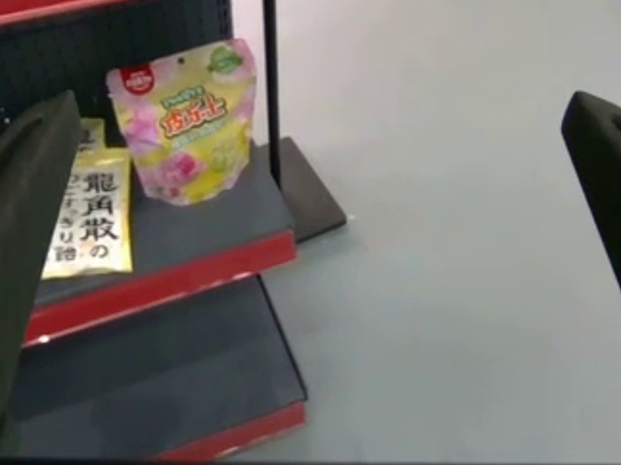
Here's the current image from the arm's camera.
What's the distance from my viewpoint to the snack packets? Use inches. About 30 inches.
Please work out how wide the snack packets is. Use inches. About 6 inches.
